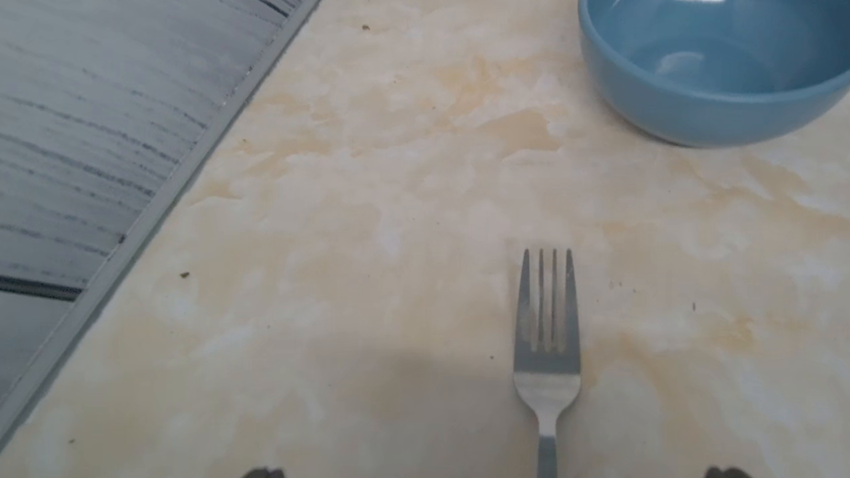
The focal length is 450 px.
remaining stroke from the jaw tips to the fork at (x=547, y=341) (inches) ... 2.3
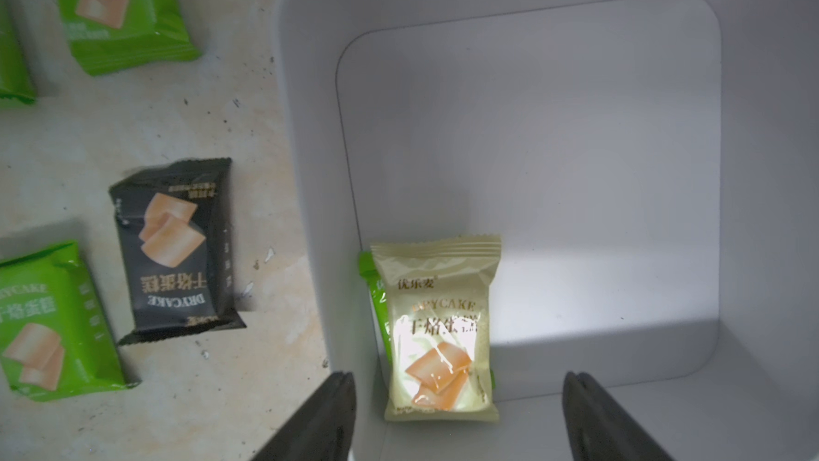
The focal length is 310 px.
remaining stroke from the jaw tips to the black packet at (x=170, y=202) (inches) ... 2.5
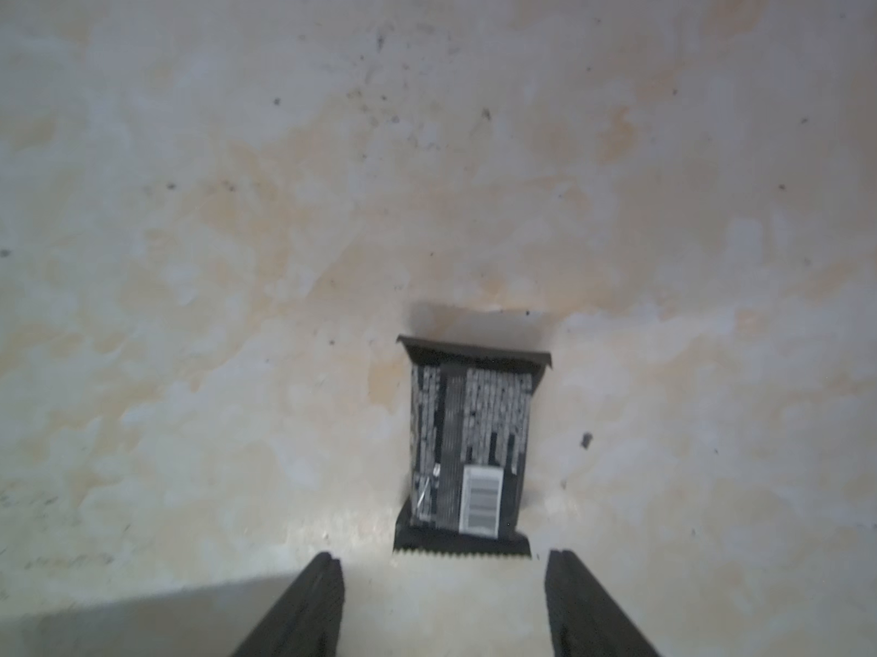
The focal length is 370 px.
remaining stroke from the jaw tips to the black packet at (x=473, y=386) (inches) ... 1.8
